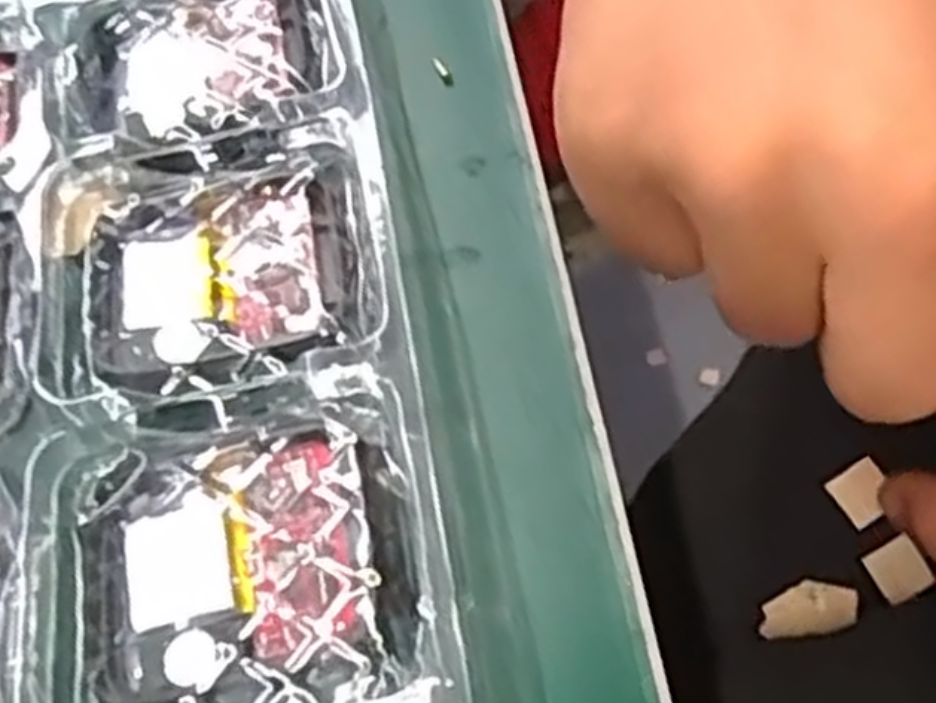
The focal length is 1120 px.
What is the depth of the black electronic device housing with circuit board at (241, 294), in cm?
18.4
